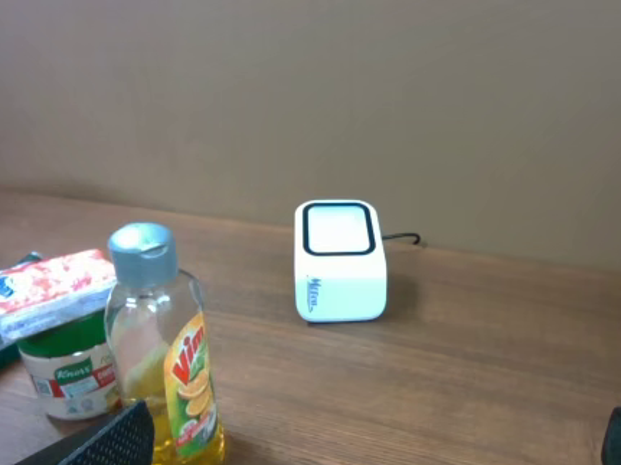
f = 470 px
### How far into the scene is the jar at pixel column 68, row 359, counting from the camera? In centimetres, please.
30.6 centimetres.

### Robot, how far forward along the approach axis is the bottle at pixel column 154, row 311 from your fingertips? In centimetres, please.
13.7 centimetres.

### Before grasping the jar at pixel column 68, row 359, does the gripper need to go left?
Yes.

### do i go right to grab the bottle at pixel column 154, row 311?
No.

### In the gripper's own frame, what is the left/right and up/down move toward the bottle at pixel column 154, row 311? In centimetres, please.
Left: 11.8 centimetres and down: 5.5 centimetres.

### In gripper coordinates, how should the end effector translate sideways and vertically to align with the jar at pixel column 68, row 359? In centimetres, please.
Left: 20.6 centimetres and down: 11.7 centimetres.

